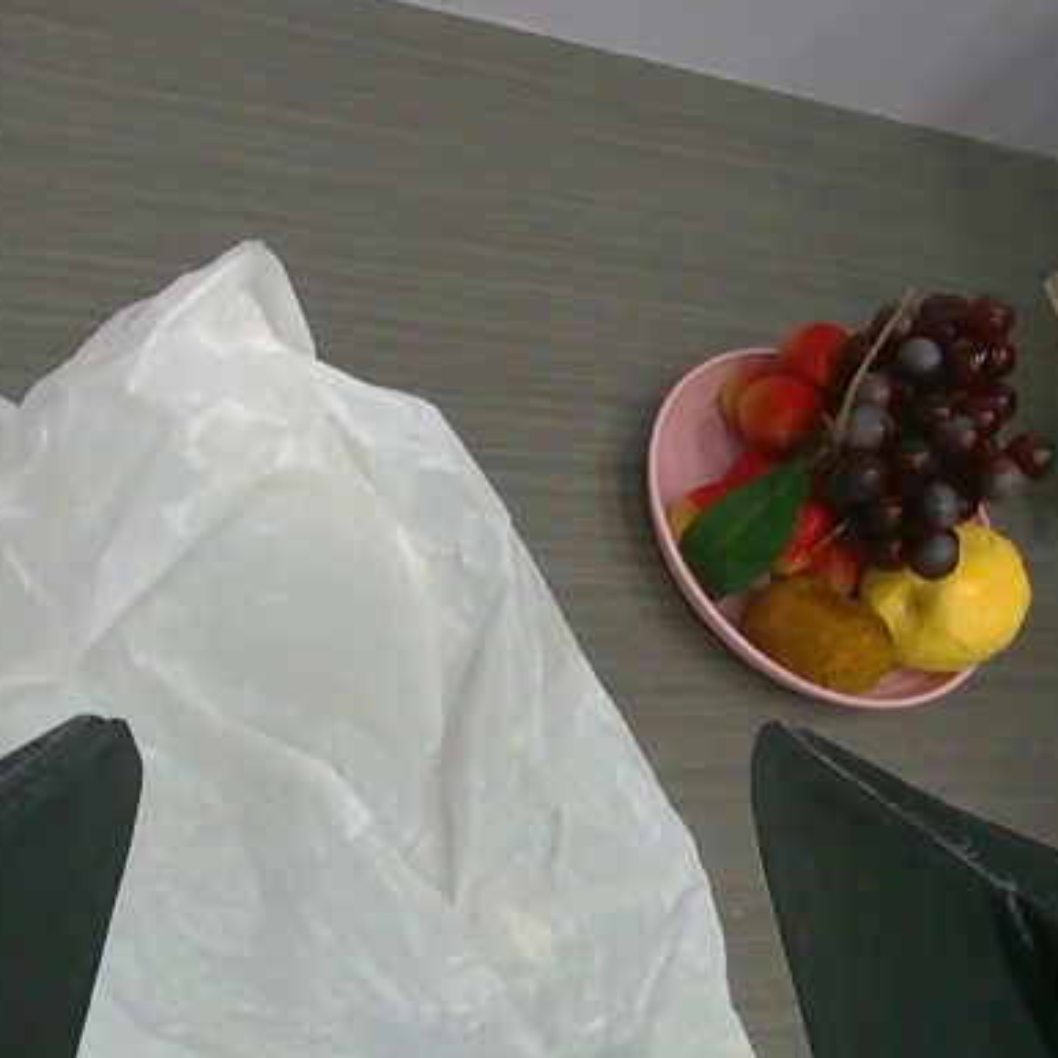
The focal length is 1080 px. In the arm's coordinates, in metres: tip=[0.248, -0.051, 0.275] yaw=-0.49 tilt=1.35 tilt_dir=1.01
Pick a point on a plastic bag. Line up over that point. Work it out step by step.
Plastic bag: pixel (412, 982)
Where the gripper would land: (239, 966)
Gap right in the picture ≈ 0.053 m
Gap up in the picture ≈ -0.004 m
Picture right, in the arm's axes = (cos(yaw), sin(yaw)) = (cos(-0.49), sin(-0.49)) = (0.882, -0.471)
Picture up, in the arm's axes = (-sin(yaw), cos(yaw)) = (0.471, 0.882)
Move = gap right · picture right + gap up · picture up = 0.053 · (0.882, -0.471) + (-0.004) · (0.471, 0.882) = (0.045, -0.028) m
New position = tip + move = (0.248, -0.051) + (0.045, -0.028) = (0.293, -0.079) m
Distance to move = √(0.045² + (-0.028)²) = 0.053 m
Lined up before the move (within 0.02 m)? 0.053 ≥ 0.02, so no
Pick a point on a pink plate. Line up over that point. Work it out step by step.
Pink plate: pixel (692, 448)
Where the gripper would land: (239, 966)
Gap right in the picture ≈ 0.209 m
Gap up in the picture ≈ 0.265 m
Picture right, in the arm's axes = (cos(yaw), sin(yaw)) = (cos(-0.49), sin(-0.49)) = (0.882, -0.471)
Picture up, in the arm's axes = (-sin(yaw), cos(yaw)) = (0.471, 0.882)
Move = gap right · picture right + gap up · picture up = 0.209 · (0.882, -0.471) + 0.265 · (0.471, 0.882) = (0.309, 0.135) m
New position = tip + move = (0.248, -0.051) + (0.309, 0.135) = (0.557, 0.084) m
Distance to move = √(0.309² + 0.135²) = 0.337 m
Lined up before the move (within 0.02 m)? 0.337 ≥ 0.02, so no
